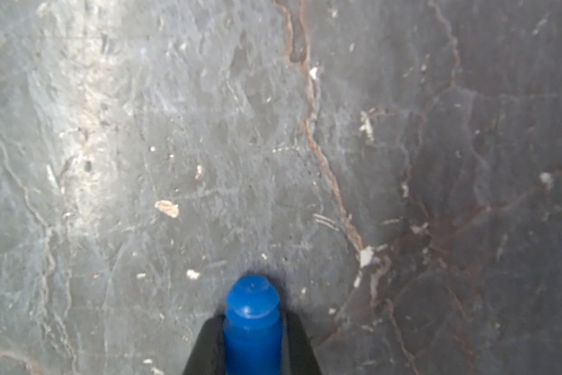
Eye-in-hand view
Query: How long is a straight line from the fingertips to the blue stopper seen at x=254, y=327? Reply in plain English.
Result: Straight-line range from the fingertips to the blue stopper seen at x=254, y=327: 0.5 in.
